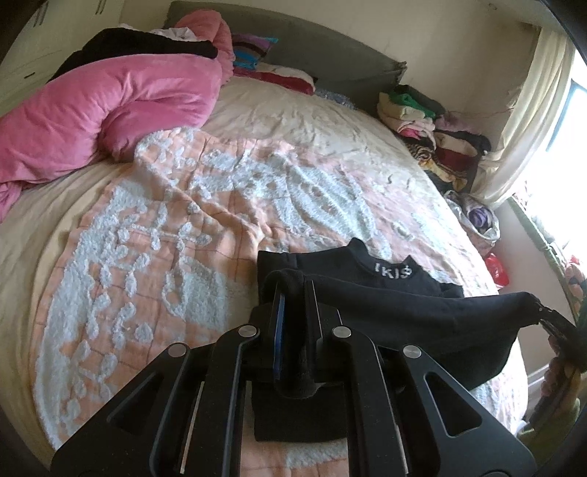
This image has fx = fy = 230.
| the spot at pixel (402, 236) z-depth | 45 cm. |
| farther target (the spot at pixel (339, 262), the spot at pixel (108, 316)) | The spot at pixel (339, 262). |
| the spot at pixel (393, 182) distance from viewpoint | 69 cm. |
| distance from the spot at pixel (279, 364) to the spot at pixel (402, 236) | 45 cm. |
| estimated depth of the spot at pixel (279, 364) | 6 cm. |
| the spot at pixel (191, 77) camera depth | 40 cm. |
